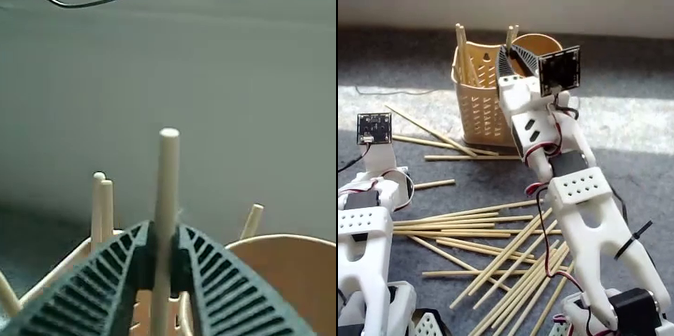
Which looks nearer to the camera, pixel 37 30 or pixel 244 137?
pixel 244 137

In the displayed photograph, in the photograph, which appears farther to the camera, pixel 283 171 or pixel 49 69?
pixel 49 69

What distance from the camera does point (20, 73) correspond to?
44.9 cm

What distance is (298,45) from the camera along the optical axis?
12.18 inches

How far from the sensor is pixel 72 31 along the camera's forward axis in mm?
393

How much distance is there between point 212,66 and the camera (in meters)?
0.349

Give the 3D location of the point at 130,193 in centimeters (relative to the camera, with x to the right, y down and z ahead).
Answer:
(-4.0, 2.7, 45.7)

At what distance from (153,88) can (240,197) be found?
0.133m

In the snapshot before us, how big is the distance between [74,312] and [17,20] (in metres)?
0.390

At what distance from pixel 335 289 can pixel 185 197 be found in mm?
266

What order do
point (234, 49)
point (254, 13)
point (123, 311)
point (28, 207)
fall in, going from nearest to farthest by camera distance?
1. point (123, 311)
2. point (254, 13)
3. point (234, 49)
4. point (28, 207)

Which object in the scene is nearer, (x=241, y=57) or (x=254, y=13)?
(x=254, y=13)

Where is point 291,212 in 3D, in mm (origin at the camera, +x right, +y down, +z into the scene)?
(116, 42, 391)

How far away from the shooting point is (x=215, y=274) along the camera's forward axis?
0.339 feet

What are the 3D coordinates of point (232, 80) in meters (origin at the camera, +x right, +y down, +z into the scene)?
(0.054, -0.074, 0.348)

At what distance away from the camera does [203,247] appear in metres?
0.115

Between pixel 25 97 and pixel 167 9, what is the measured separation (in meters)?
0.210

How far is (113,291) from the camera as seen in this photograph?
100mm

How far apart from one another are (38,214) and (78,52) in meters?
0.219

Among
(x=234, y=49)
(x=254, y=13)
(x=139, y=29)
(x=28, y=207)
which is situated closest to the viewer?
(x=254, y=13)

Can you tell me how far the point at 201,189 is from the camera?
418 mm

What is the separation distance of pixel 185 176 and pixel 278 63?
14.7cm

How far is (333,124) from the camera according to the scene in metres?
0.334
